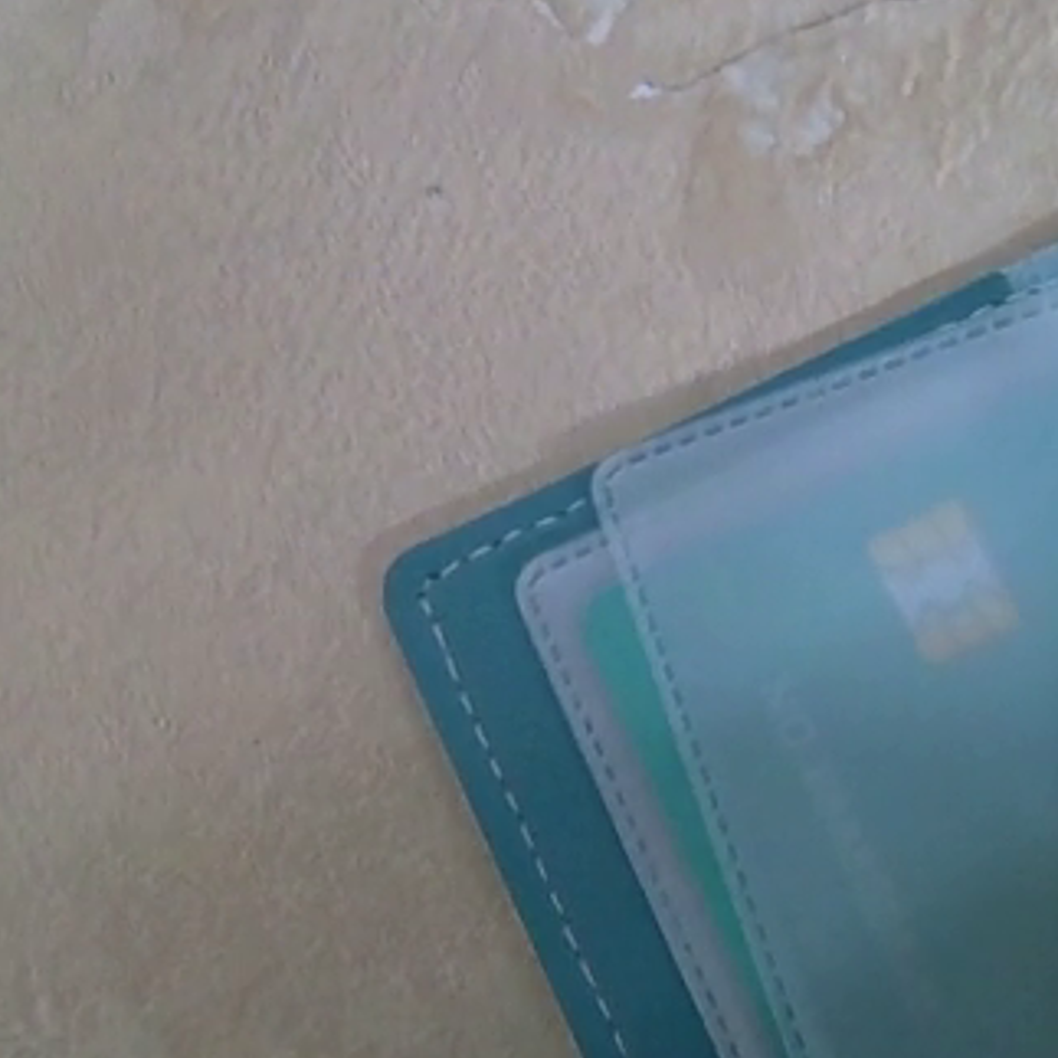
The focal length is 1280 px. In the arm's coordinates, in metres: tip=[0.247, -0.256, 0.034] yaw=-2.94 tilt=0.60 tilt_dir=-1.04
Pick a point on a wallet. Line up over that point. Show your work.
Wallet: pixel (804, 692)
Going straight down, the gripper lands at: (484, 828)
Error right in the picture: about 0.026 m
Error up in the picture: about 0.013 m
Picture right, in the arm's axes = (cos(yaw), sin(yaw)) = (cos(-2.94), sin(-2.94)) = (-0.980, -0.200)
Picture up, in the arm's axes = (-sin(yaw), cos(yaw)) = (0.200, -0.980)
Move = error right * picture right + error up * picture up = 0.026 * (-0.980, -0.200) + 0.013 * (0.200, -0.980) = (-0.023, -0.018) m
Goal = tip + move = (0.247, -0.256) + (-0.023, -0.018) = (0.224, -0.274) m
Length of the move = sqrt((-0.023)^2 + (-0.018)^2) = 0.029 m
Already lined up (within 0.02 m)? 0.029 >= 0.02, so no
